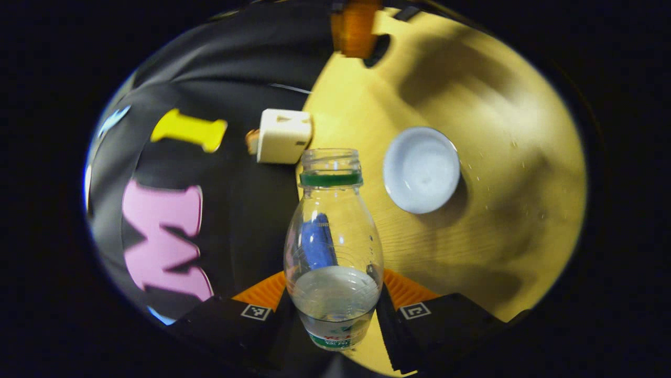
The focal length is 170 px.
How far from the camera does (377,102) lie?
237 mm

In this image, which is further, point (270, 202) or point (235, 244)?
point (270, 202)

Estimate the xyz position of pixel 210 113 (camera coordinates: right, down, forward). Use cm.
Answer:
(-52.0, -37.0, 48.3)

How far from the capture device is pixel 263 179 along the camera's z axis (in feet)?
1.76

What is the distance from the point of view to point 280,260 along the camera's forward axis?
1.414 ft

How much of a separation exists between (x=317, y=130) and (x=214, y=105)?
1.765ft

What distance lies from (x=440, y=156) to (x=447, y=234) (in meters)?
0.10

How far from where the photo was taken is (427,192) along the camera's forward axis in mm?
131

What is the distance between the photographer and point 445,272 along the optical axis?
14.3 cm

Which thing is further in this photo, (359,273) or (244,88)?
(244,88)

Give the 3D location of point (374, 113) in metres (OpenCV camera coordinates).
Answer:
(0.066, -0.148, 0.248)

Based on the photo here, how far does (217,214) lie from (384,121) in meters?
0.47

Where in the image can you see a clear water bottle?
(333, 247)

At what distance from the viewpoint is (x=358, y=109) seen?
28.5cm

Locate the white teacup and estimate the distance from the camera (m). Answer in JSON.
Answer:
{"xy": [421, 169], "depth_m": 0.139}

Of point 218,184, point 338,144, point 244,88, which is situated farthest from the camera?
point 244,88

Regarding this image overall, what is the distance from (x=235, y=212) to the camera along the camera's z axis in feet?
1.38

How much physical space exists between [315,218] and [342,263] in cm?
3.1

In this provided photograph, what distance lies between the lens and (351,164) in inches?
3.46
